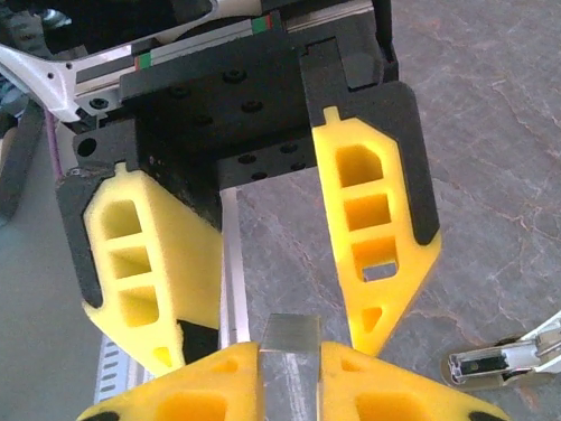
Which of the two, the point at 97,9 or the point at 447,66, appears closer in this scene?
the point at 97,9

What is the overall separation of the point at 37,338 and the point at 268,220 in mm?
298

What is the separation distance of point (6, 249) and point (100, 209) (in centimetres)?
61.4

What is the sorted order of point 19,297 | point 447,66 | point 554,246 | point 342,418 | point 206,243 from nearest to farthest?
1. point 342,418
2. point 206,243
3. point 554,246
4. point 447,66
5. point 19,297

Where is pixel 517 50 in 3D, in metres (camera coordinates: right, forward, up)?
(0.235, 0.419, 0.158)

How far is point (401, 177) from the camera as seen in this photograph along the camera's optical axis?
10.4 centimetres

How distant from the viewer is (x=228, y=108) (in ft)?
0.432

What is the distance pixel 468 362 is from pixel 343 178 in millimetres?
231

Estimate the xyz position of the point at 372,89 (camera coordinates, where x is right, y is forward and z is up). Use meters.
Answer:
(0.022, 0.105, 0.030)

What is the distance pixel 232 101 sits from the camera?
0.129 metres

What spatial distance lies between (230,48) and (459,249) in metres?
0.284

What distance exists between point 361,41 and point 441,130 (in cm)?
33.1

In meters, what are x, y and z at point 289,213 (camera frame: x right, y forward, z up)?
(0.009, 0.437, -0.003)

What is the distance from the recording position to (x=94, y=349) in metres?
0.453

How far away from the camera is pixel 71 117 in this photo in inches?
5.18

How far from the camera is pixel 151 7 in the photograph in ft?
0.301

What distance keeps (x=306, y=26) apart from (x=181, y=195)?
0.206 ft

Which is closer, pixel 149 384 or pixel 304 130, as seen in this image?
pixel 149 384

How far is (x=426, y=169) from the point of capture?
10.3cm

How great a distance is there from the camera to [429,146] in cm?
40.5

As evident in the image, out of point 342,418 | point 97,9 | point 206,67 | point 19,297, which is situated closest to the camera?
point 342,418

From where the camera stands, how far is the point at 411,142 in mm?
104

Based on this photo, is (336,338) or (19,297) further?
(19,297)
